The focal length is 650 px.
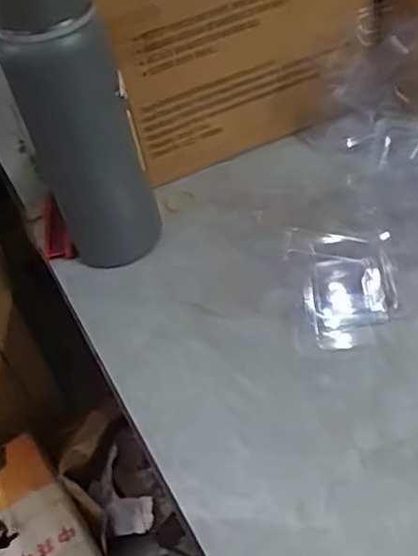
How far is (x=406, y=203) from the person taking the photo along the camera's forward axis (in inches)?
22.77

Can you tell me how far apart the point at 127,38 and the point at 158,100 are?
7.4 centimetres

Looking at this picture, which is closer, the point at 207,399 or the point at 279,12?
the point at 207,399

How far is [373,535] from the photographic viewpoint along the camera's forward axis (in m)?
0.393

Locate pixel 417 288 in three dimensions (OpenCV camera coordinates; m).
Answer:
(0.168, 0.008, 0.521)

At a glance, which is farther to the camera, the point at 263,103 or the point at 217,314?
the point at 263,103

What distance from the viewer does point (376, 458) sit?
42.7 centimetres

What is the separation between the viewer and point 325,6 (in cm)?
60.9

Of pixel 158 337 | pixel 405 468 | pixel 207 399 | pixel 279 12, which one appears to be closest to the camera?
pixel 405 468

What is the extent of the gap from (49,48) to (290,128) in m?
0.311

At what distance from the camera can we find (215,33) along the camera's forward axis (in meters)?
0.588

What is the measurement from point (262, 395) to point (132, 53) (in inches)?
12.38

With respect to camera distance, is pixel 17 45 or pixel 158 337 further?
pixel 158 337

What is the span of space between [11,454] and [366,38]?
0.614 meters

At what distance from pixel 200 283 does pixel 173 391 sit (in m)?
0.107

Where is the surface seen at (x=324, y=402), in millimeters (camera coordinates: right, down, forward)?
(82, 88, 465)

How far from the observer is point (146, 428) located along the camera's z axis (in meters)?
0.467

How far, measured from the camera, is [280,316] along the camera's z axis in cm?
51.4

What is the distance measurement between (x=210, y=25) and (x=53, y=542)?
1.810ft

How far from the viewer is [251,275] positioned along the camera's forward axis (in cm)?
54.4

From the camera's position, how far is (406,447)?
42.8 cm

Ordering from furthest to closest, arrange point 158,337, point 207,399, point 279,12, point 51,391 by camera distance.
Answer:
point 51,391, point 279,12, point 158,337, point 207,399

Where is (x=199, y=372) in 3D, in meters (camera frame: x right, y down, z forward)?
(-0.007, 0.071, 0.496)
